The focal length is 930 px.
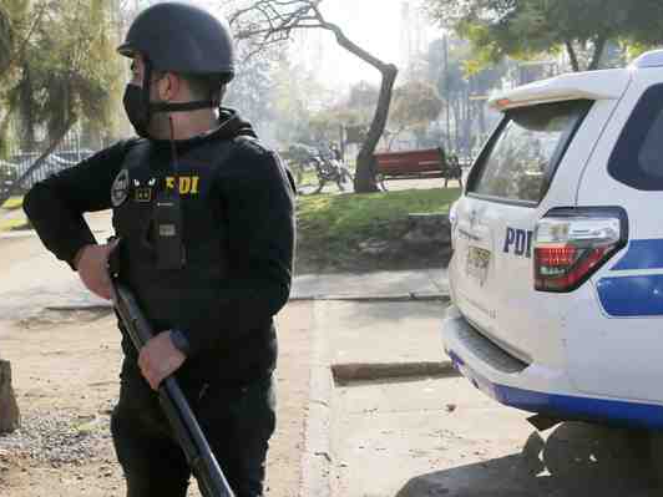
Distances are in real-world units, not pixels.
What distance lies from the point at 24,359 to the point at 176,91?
5190mm

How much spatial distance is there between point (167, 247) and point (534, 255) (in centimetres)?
182

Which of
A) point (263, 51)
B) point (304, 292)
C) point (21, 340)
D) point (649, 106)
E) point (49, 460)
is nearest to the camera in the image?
point (649, 106)

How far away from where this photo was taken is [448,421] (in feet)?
17.6

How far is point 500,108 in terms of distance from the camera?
184 inches

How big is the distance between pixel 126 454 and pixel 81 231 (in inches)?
23.8

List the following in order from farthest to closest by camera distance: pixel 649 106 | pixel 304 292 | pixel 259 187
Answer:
pixel 304 292
pixel 649 106
pixel 259 187

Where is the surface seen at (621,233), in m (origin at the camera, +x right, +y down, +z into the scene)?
(1.08, -0.06, 3.47)

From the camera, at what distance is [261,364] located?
235 cm

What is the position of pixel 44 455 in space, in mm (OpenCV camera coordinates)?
(-1399, 1008, 4580)

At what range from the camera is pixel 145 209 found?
7.57ft

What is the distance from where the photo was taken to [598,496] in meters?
4.10

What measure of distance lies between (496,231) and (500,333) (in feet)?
1.43

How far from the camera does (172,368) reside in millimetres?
2163

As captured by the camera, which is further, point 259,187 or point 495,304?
point 495,304

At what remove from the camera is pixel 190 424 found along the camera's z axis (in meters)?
2.14

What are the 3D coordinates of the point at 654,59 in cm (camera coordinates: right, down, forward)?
(132, -77, 378)

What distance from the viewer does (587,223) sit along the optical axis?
3.49 m

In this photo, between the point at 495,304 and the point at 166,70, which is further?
the point at 495,304

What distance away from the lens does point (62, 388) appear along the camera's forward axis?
592 centimetres

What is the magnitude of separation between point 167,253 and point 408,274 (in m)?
8.51

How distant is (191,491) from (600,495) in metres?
1.84

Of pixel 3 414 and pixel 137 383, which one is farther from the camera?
pixel 3 414
